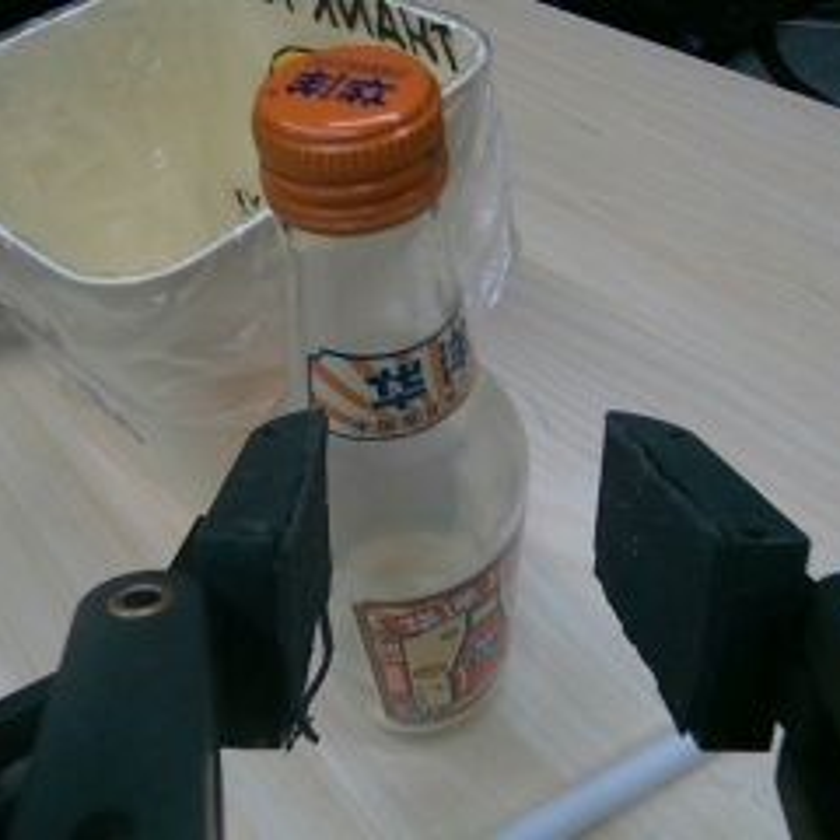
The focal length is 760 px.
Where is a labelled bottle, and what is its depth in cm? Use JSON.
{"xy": [428, 442], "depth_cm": 13.7}
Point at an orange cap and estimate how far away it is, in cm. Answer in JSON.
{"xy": [351, 103], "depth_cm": 10.2}
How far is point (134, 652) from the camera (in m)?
0.061
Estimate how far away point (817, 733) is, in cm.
6.8
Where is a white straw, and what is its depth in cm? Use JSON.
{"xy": [670, 757], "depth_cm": 23.9}
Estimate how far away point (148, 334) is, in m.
0.195
